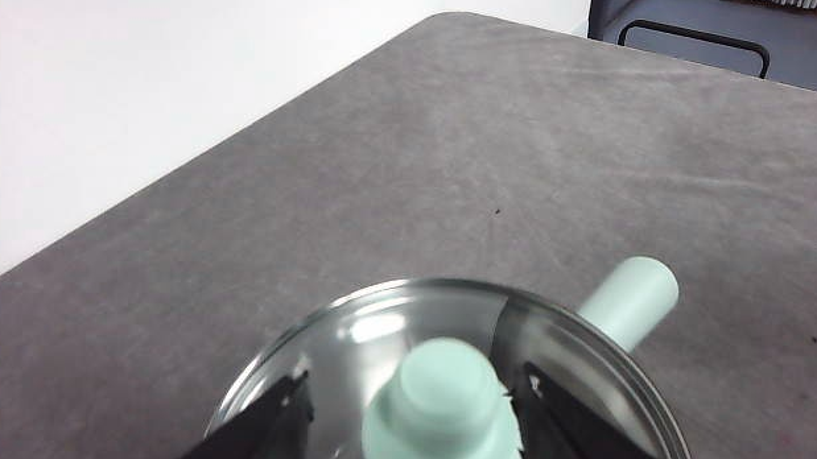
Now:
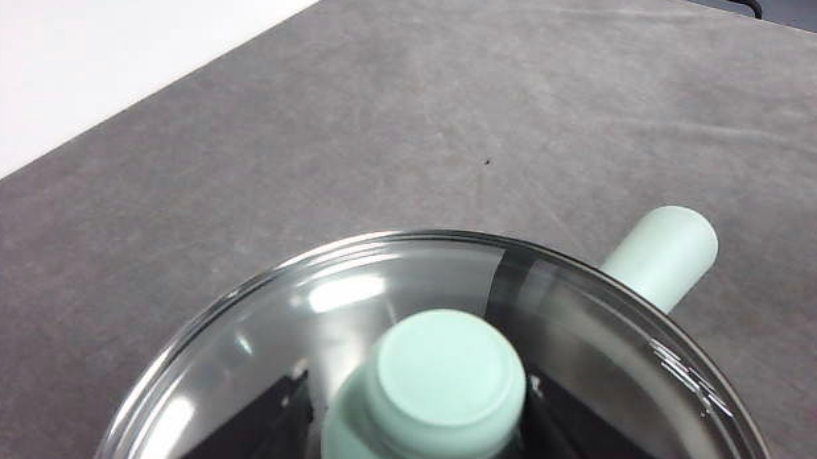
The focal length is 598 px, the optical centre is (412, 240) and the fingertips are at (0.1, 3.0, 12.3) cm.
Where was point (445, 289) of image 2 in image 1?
[457, 325]
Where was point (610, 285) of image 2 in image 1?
[583, 326]
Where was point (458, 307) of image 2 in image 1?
[457, 336]
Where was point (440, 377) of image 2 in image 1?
[441, 385]
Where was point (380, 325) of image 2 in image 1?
[404, 352]
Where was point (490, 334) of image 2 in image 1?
[476, 355]
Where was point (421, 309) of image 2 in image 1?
[435, 340]
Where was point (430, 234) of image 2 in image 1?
[443, 281]
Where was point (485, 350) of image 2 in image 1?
[471, 366]
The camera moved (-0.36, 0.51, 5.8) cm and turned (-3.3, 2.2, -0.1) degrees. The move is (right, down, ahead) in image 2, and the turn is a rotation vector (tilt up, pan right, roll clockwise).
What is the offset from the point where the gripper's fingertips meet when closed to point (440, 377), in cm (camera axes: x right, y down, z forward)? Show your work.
In image 1: (441, 385)
Lens distortion: small
With the camera's turn undone = (441, 385) rotated by (3.3, -2.2, 0.1) degrees = (418, 349)
Parallax in y = 349 - 377 = -28 px
Pixels from centre = 349 - 240 = 109 px
Depth = (focal length · move down - pixels from centre · move ahead) / parallax = (598 · 0.51 - 109 · 5.8) / (-28) = (304.98 - 632.2) / (-28) = -327.22 / (-28) = 11.7 cm
Right of the camera = (x - centre x) · depth / focal length = (440 - 412) · 11.7 / 598 = 0.5 cm
Down from the camera = (y - centre y) · depth / focal length = (377 - 240) · 11.7 / 598 = 2.7 cm
Offset = (right, down, depth) - fingertips = (0.5, 2.7, 11.7) - (0.1, 3.0, 12.3) = (0.4, -0.3, -0.6) cm
Would closing now pinch that exact spot? yes
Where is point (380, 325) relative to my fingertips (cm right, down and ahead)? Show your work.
In image 1: (404, 352)
Lens distortion: small
With the camera's turn undone = (404, 352) rotated by (3.3, -2.2, 0.1) degrees = (381, 317)
Parallax in y = 317 - 325 = -8 px, too small to triangulate
Depth ≈ 19.9 cm
Right of the camera = (x - centre x) · depth / focal length = (380 - 412) · 19.9 / 598 = -1.1 cm
Down from the camera = (y - centre y) · depth / focal length = (325 - 240) · 19.9 / 598 = 2.8 cm
Offset = (right, down, depth) - fingertips = (-1.1, 2.8, 19.9) - (0.1, 3.0, 12.3) = (-1.2, -0.2, 7.6) cm
Would closing now pinch that exact spot? no
